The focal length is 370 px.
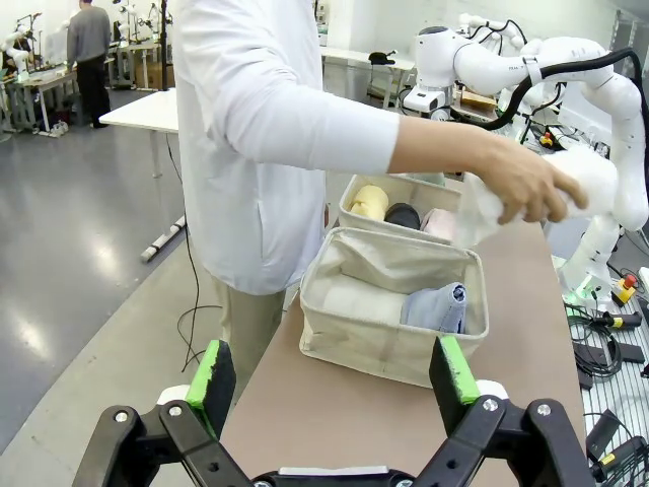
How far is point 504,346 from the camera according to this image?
2.077 ft

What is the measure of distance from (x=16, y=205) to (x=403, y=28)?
447.9 centimetres

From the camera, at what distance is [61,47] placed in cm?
328.2

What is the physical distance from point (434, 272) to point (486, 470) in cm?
37.3

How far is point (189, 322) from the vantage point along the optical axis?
64.15 inches

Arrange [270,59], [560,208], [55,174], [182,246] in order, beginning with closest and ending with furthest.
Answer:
[560,208] < [270,59] < [182,246] < [55,174]

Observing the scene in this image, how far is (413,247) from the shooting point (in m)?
0.659

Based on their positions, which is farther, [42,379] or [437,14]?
[437,14]

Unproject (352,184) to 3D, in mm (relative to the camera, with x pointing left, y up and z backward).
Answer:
(-63, 138, -789)

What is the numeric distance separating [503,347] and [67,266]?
7.312 feet

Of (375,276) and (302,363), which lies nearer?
(302,363)

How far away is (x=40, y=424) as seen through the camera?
1.078m

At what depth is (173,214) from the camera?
2268 mm

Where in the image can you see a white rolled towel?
(583,183)

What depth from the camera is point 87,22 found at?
2504mm

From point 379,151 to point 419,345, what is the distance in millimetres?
279

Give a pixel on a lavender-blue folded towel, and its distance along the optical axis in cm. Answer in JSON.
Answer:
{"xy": [436, 304], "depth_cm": 49.2}

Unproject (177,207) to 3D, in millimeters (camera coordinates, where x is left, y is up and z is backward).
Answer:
(980, 272, -2337)

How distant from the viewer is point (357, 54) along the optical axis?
10.769ft
